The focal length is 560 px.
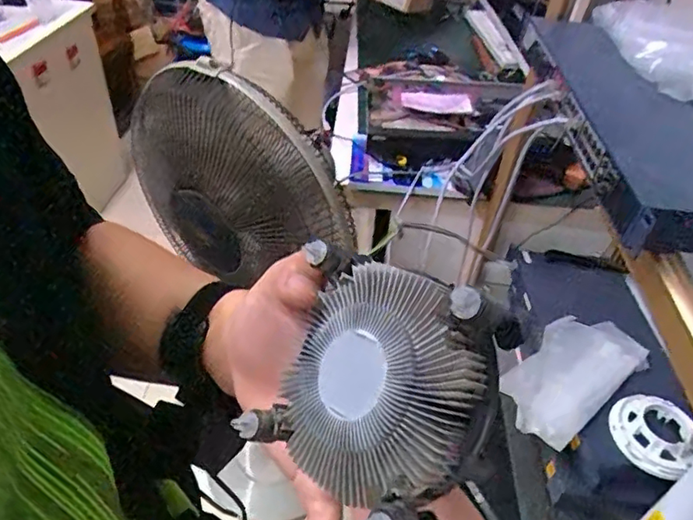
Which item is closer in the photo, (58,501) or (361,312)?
(361,312)

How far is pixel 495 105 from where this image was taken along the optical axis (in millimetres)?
1038

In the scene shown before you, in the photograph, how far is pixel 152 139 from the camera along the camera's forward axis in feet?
2.626

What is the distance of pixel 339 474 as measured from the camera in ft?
0.651

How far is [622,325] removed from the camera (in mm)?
949

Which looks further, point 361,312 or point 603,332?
point 603,332

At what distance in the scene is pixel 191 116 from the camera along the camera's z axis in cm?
74.6

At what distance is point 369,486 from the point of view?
187 millimetres

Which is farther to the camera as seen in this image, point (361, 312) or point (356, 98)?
point (356, 98)

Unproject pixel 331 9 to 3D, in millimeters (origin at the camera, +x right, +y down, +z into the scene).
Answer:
(-44, -733, 1637)

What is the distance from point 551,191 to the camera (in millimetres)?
1010

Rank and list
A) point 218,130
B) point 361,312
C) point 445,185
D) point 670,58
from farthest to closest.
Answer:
point 445,185 > point 218,130 > point 670,58 > point 361,312

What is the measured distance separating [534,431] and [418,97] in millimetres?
688

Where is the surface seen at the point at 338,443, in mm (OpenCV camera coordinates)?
(-3, 66, 200)

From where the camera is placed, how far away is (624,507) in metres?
0.761

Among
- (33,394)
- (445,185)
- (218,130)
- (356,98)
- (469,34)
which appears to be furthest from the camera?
(469,34)

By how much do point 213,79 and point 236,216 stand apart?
180 millimetres

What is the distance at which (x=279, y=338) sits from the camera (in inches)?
10.46

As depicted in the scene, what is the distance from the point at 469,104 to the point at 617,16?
1.540 feet

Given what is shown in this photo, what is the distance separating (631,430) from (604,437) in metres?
0.036

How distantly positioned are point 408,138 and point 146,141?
0.523 meters

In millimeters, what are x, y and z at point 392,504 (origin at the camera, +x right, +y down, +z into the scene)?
(15, 79, 180)

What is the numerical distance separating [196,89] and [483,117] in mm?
572
